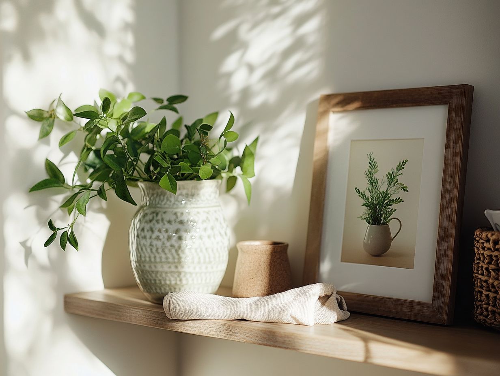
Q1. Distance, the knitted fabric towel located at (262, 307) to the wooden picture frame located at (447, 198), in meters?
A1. roughly 0.289 m

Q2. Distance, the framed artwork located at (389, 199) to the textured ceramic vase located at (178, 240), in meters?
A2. roughly 0.309 m

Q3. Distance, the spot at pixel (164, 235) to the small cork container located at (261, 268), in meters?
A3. roughly 0.151 m

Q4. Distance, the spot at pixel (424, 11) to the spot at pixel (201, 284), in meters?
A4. roughly 0.512 m

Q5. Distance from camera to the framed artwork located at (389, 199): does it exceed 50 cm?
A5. yes

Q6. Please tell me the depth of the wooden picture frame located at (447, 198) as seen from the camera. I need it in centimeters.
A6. That's 103.1 cm.

